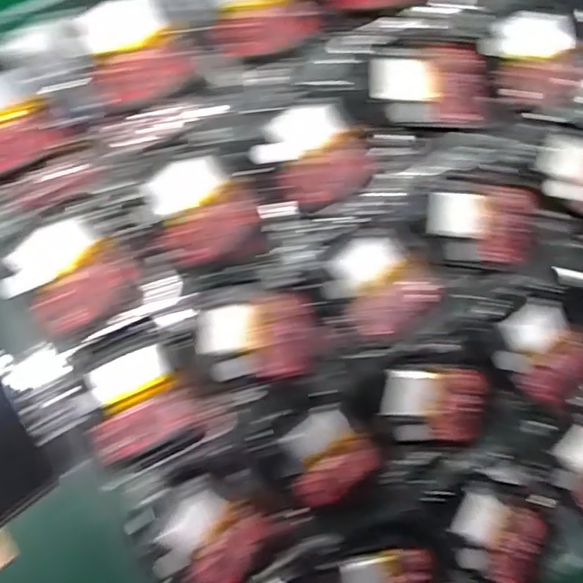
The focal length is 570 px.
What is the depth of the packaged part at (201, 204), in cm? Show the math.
Edges: (188, 158), (220, 262)
Real span ≈ 3.9 cm
Apparent span = sqrt((220 - 188)^2 + (262 - 158)^2) = 109 px
Distance from the camera = focal length * real span / apparent span = 570 * 3.9 / 109 = 20.4 cm
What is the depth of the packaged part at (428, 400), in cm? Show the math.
Edges: (380, 404), (487, 404)
Real span ≈ 4.2 cm
Apparent span = 487 - 380 = 107 px
Distance from the camera = focal length * real span / apparent span = 570 * 4.2 / 107 = 22.4 cm
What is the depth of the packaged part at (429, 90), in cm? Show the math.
Edges: (367, 85), (487, 85)
Real span ≈ 4.7 cm
Apparent span = 487 - 367 = 120 px
Distance from the camera = focal length * real span / apparent span = 570 * 4.7 / 120 = 22.3 cm
